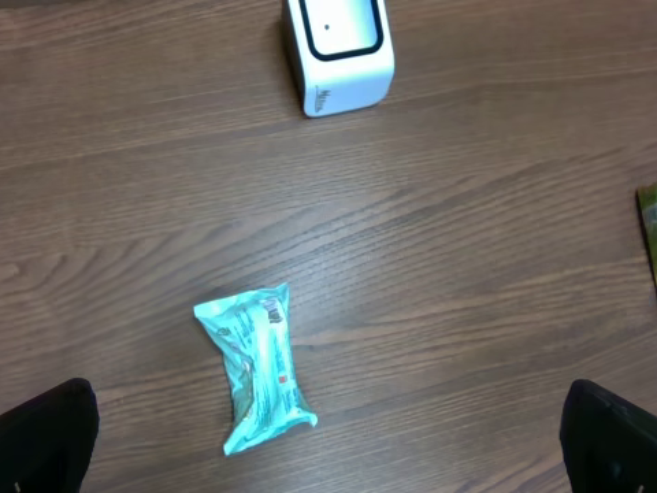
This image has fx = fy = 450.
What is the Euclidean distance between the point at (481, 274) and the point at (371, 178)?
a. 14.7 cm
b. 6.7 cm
a.
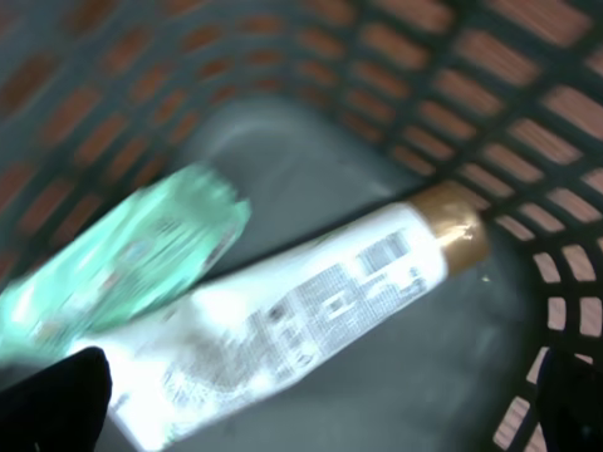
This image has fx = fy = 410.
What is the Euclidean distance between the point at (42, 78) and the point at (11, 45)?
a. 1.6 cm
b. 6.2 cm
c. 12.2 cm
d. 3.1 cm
a.
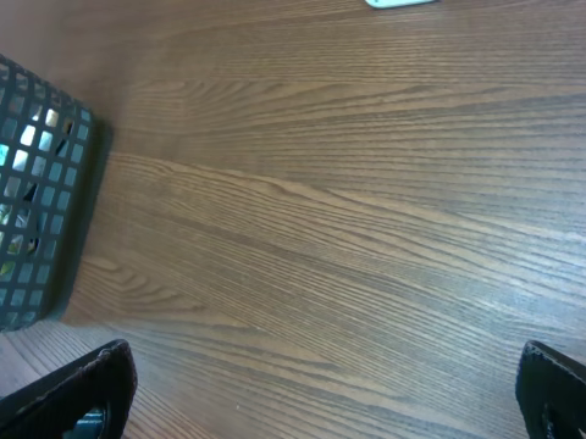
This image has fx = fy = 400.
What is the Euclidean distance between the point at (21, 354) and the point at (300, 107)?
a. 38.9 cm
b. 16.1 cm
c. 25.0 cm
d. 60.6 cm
d.
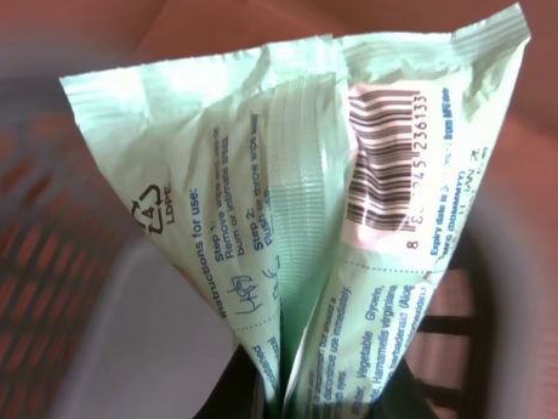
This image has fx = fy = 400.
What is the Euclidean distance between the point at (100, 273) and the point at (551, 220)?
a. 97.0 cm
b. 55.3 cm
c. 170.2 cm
b.
